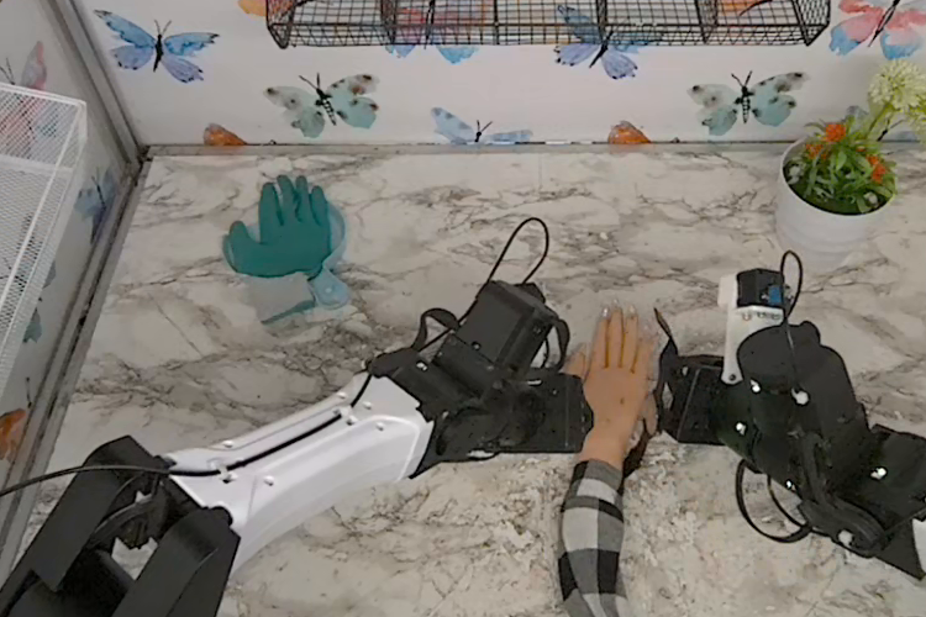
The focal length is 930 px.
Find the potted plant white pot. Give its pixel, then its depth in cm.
(838, 178), 100.0 cm
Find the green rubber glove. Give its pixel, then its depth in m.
(303, 230), 1.141 m
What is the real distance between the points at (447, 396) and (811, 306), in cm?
58.2
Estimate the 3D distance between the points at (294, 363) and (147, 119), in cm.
44.2
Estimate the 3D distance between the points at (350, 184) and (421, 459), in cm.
64.3
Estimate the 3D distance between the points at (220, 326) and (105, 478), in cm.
61.0
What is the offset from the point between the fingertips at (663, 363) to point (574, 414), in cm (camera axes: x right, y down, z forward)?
-8.2, 3.8, -3.8
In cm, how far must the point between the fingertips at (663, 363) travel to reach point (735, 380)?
10.7
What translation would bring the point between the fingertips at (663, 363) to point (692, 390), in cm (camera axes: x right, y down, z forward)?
0.6, 0.6, -11.0
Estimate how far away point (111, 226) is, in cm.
122.1
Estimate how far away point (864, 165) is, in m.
0.98
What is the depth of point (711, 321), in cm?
106.7
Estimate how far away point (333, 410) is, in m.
0.57
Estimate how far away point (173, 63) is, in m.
1.17
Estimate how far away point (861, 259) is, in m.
1.12
